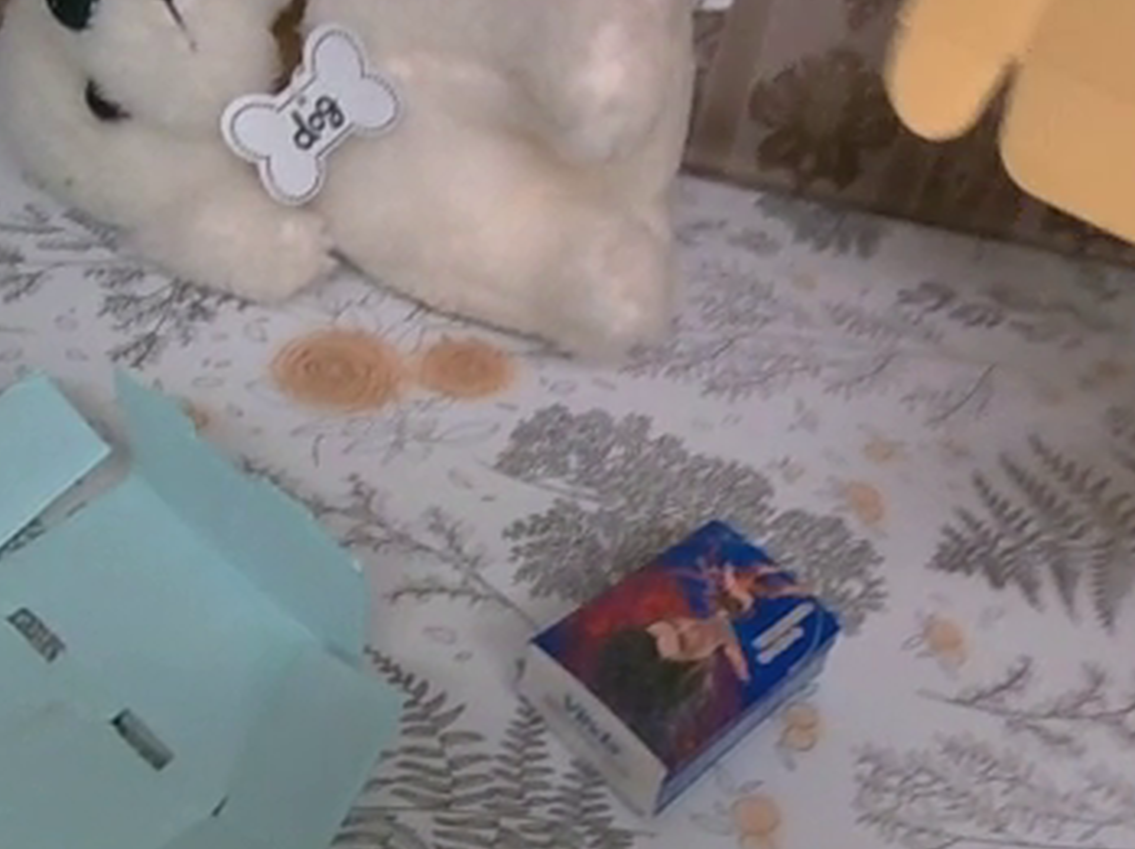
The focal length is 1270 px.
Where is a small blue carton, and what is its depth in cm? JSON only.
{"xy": [678, 652], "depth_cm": 33.5}
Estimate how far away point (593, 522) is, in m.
0.398
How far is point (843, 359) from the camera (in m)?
0.487
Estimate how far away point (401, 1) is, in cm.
38.0
